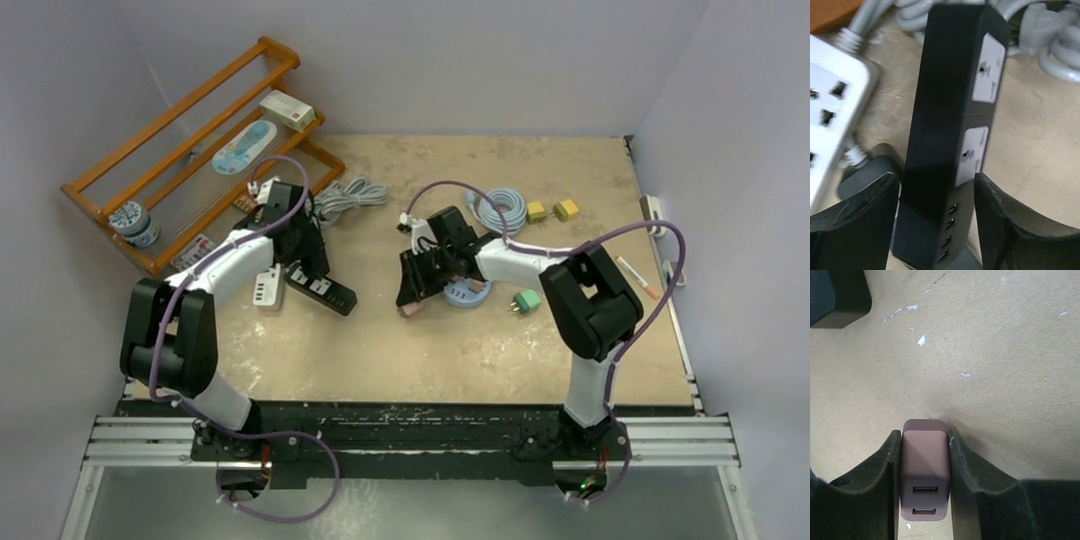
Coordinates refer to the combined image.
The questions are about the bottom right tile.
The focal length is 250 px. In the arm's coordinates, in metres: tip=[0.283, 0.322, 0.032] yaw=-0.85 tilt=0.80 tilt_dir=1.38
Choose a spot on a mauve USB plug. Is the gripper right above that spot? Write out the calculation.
Mauve USB plug: pixel (924, 464)
Where the gripper would land: (945, 422)
Error right in the image ~ 0.015 m (measured parallel to the ground, though from here the point appears left of the landing spot)
Error up in the image ~ -0.004 m
Image right, in the arm's axes = (cos(yaw), sin(yaw)) = (cos(-0.85), sin(-0.85)) = (0.660, -0.751)
Image up, in the arm's axes = (-sin(yaw), cos(yaw)) = (0.751, 0.660)
Move = error right * image right + error up * image up = 0.015 * (0.660, -0.751) + (-0.004) * (0.751, 0.660) = (0.007, -0.014) m
Goal = tip + move = (0.283, 0.322) + (0.007, -0.014) = (0.290, 0.308) m
Length of the move = sqrt(0.007**2 + (-0.014)**2) = 0.016 m
Lined up (within 0.02 m)? 0.016 < 0.02, so yes
